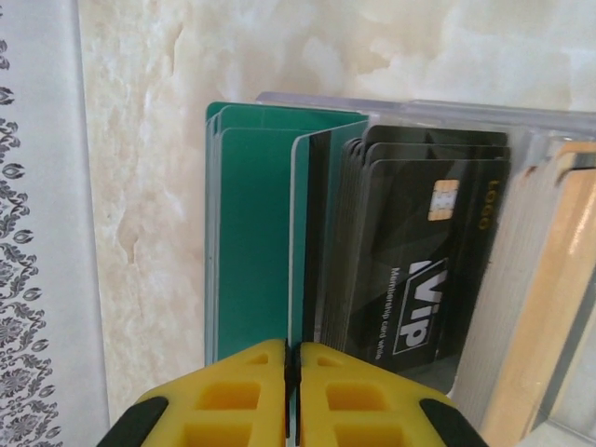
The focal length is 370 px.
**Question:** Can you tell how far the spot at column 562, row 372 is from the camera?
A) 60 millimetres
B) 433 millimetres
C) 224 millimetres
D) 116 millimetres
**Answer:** D)

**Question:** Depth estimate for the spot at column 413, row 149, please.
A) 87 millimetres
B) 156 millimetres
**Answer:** A)

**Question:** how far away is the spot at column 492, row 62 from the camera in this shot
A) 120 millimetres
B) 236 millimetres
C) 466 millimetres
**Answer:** A)

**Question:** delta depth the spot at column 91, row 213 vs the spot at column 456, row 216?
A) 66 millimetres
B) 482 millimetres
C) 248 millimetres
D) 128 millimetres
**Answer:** C)

